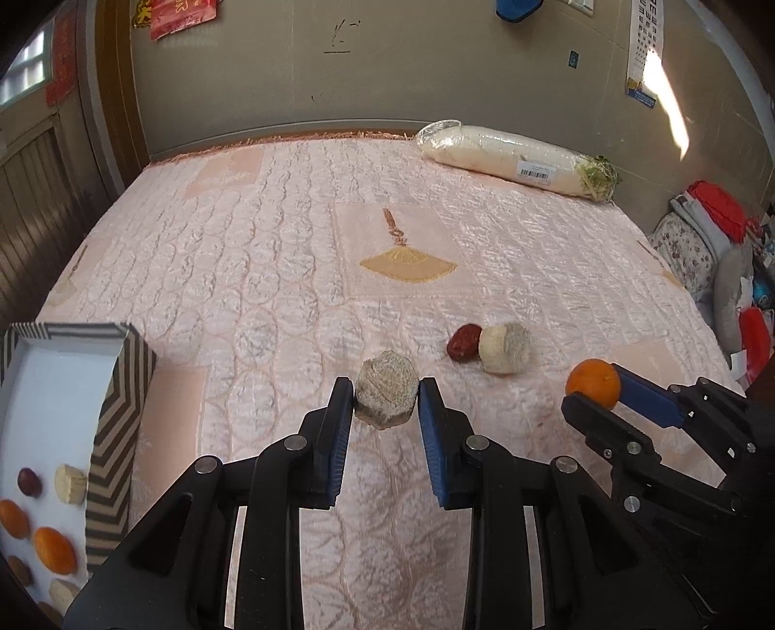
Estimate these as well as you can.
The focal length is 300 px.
[request] How much jaw opening does the date at column 464, row 342 require? A rough figure will do.
[reply] About 2 cm.
[request] how far between the date at column 464, row 342 and the wrapped radish at column 519, row 160
A rough figure will do.
[reply] About 29 cm.
[request] Which has the larger distance to the camera, the date at column 464, row 342 or the wrapped radish at column 519, row 160?
[reply] The wrapped radish.
[request] distance from camera to the pale chunk at column 505, row 348? A rough figure will do.
[reply] About 16 cm.
